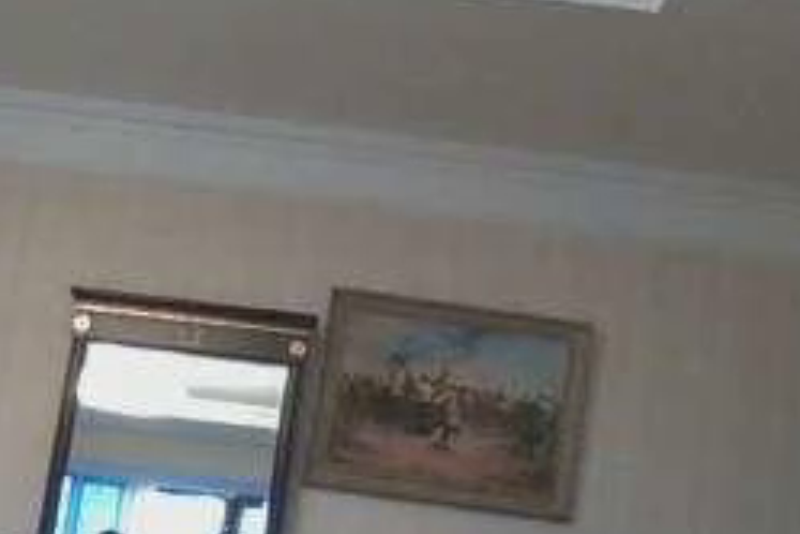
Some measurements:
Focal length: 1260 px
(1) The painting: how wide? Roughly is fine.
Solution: I'd say 0.8 meters.
